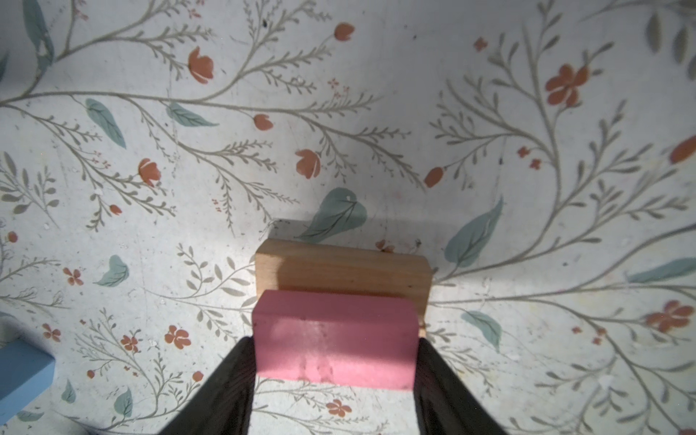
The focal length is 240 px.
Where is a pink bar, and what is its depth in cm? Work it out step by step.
Pixel: (324, 337)
Edges: (253, 333), (417, 345)
Span in the image = √((417 − 253)² + (345 − 333)²) = 164 px
Physical span ≈ 5.9 cm
Depth = focal length × physical span ÷ span in the image = 240 × 5.9 ÷ 164 = 8.6 cm
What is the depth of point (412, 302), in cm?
9.4
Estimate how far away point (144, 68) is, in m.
0.102
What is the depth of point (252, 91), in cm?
9.9
